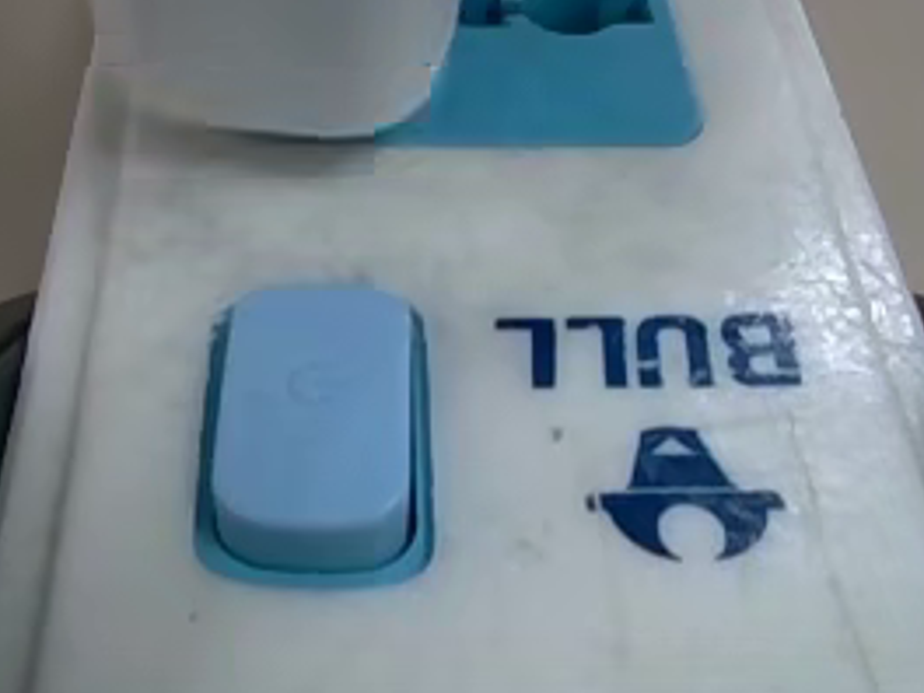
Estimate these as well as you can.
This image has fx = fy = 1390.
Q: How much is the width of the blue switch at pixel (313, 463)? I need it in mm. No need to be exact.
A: 12 mm
